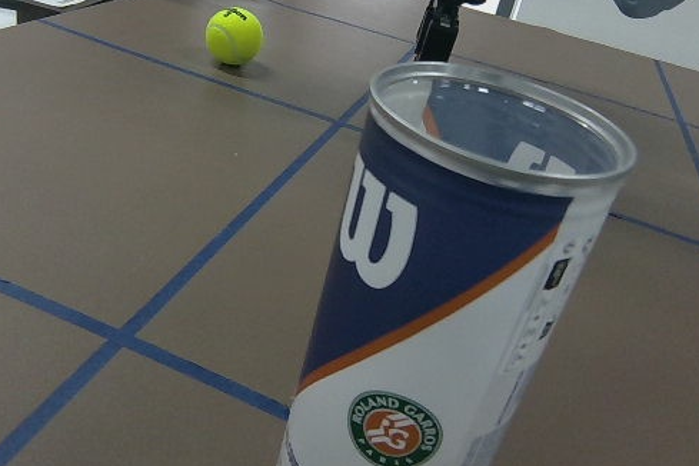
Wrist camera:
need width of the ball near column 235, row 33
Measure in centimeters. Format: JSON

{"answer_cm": 6.5}

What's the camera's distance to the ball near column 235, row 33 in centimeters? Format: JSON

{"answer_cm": 76.4}

